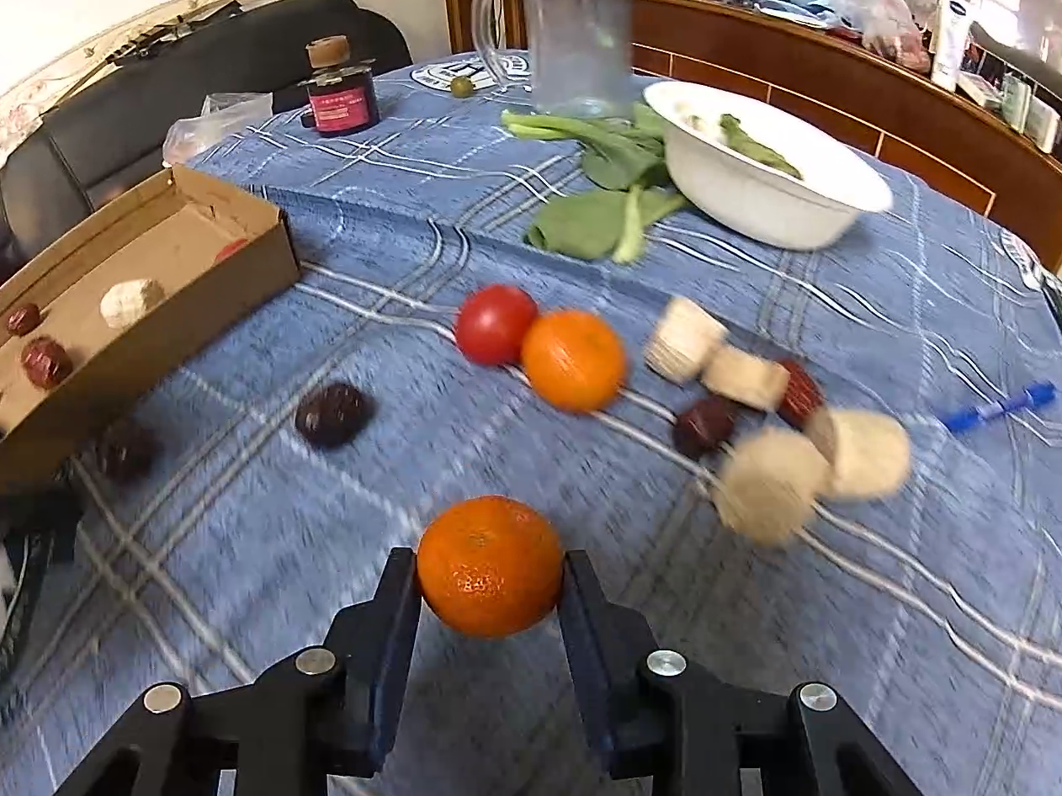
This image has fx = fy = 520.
### If a hand at the photo's centre reaches for the dark jar @ (340, 96), does it go left or right?
left

### Which side of the image centre has room free of the white bowl @ (768, 205), right or left?
left

### Moving the tomato @ (494, 323) and the dark jar @ (340, 96) only sideways so that one eclipses the other as seen from the camera, which gets eclipsed, the dark jar @ (340, 96) or the tomato @ (494, 323)?
the dark jar

### If the right half of the photo were blacked out, could you still see the dark jar @ (340, 96)?
yes

### Would it be correct to say the tomato @ (494, 323) sits farther from the lens than the tangerine @ (488, 565)?
yes

### In photo terms, if a rope tied to the white bowl @ (768, 205) is pulled rightwards, does the white bowl @ (768, 205) move toward the centre or away from the centre?
away from the centre

